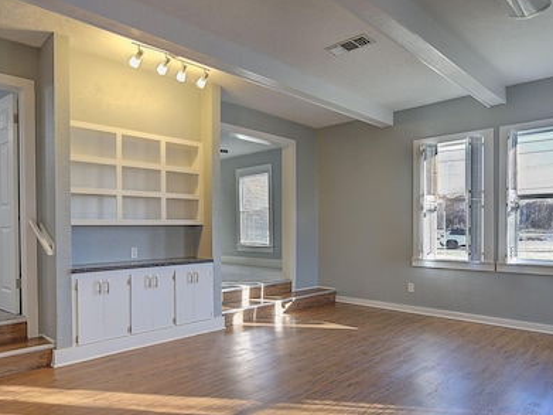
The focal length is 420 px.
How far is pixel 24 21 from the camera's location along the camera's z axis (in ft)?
11.0

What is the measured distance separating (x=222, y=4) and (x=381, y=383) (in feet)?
10.0

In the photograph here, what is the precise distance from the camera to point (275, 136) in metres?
6.22

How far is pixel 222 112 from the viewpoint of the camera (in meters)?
5.55

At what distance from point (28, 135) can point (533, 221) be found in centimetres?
533

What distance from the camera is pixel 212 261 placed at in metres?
4.78

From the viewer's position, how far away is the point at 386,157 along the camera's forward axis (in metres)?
6.14

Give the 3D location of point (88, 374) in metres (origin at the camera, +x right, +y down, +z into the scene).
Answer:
(-1.53, 1.36, 3.32)

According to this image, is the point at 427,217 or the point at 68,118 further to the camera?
the point at 427,217

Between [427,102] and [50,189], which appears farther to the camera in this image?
[427,102]

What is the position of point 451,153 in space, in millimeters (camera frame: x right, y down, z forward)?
(2250, -677, 5529)

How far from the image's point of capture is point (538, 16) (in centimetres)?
342

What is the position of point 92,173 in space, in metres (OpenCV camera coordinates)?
(-1.90, -0.34, 4.34)

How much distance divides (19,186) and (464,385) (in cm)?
415

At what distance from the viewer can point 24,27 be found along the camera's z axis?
11.4 ft

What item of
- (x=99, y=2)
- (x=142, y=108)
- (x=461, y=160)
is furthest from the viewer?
(x=461, y=160)

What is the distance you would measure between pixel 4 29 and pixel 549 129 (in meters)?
5.42

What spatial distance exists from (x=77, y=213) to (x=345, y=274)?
399cm

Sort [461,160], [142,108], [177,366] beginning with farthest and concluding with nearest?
[461,160] > [142,108] > [177,366]

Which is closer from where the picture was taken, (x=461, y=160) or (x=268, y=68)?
(x=268, y=68)

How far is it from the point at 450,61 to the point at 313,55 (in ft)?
3.97

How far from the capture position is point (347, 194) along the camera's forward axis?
6582 millimetres

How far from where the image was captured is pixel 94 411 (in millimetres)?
2652
